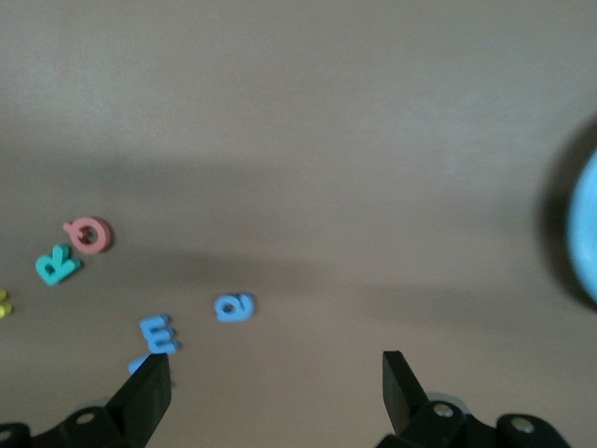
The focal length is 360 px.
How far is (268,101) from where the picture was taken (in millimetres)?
294

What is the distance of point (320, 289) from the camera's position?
323 millimetres

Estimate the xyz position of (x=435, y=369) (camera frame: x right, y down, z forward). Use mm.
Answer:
(126, 134, 334)

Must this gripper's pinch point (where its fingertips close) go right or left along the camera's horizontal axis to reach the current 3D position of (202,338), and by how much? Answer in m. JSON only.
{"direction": "left", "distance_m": 0.081}

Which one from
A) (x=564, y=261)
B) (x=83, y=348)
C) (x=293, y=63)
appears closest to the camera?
(x=293, y=63)

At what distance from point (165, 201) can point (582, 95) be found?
1.152ft

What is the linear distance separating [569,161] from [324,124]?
0.203 metres

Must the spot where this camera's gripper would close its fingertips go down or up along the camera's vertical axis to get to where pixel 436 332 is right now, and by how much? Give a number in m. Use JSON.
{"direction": "down", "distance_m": 0.038}

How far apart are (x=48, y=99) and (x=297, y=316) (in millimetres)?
283

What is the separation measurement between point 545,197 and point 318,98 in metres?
0.206

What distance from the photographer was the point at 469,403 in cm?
34.0

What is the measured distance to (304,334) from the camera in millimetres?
332

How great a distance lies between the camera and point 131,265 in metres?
0.326

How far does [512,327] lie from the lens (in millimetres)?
323

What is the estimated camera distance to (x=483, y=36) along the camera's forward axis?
278 millimetres

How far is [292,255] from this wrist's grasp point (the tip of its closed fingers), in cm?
15.8

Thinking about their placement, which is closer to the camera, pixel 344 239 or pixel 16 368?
pixel 344 239

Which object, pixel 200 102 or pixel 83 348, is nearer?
pixel 200 102

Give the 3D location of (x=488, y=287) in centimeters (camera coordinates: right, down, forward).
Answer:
(16.6, 5.4, 31.7)

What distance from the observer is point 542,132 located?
11.39 inches

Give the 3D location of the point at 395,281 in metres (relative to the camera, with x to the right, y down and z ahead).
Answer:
(0.084, 0.049, 0.319)

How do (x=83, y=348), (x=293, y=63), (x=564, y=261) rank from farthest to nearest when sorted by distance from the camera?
(x=83, y=348) > (x=564, y=261) > (x=293, y=63)

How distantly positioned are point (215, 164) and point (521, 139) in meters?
0.253

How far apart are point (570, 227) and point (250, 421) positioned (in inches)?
13.07

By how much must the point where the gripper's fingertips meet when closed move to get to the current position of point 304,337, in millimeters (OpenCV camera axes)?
(15, 43, 169)

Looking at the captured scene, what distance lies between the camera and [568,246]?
1.000 ft

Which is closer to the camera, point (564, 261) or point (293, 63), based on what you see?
point (293, 63)
